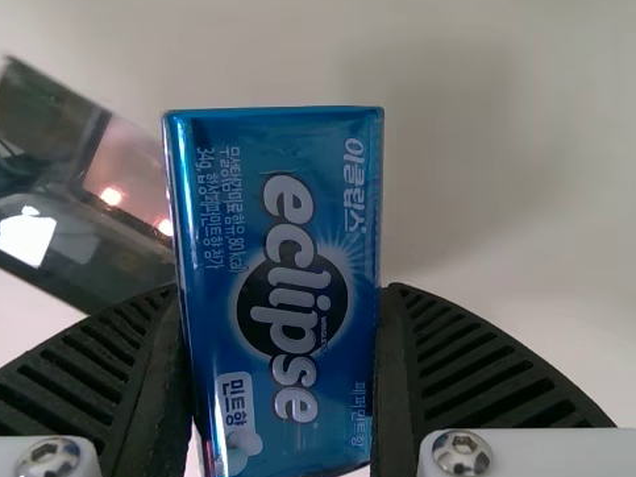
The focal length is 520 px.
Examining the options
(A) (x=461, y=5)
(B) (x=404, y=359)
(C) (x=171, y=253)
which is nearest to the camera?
(B) (x=404, y=359)

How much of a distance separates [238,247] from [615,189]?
108mm

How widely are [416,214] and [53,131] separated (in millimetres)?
103

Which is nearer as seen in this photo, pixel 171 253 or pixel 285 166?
pixel 285 166

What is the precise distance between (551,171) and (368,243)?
0.237 feet

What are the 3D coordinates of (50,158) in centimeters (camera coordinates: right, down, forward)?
(-7.5, -2.2, 14.6)

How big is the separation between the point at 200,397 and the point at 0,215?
0.316 feet

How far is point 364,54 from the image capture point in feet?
0.44

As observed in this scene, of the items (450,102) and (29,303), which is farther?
(29,303)

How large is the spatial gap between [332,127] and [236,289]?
1.31 inches

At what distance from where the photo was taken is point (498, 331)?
0.310 ft

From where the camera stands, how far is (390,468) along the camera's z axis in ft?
0.22

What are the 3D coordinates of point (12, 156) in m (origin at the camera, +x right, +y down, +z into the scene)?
(-0.086, -0.023, 0.146)

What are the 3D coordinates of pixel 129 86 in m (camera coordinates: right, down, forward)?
(-0.050, -0.040, 0.140)

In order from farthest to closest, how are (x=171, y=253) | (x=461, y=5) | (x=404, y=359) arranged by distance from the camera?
(x=171, y=253) → (x=461, y=5) → (x=404, y=359)

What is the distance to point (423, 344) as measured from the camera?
9.4 cm

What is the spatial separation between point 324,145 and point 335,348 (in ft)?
0.12

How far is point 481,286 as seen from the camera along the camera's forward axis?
0.492ft

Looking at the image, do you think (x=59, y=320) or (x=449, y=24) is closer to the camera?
(x=449, y=24)

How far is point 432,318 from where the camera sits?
4.05 inches

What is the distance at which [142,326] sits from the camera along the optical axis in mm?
101

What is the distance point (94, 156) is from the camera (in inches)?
5.72

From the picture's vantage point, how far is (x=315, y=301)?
96mm
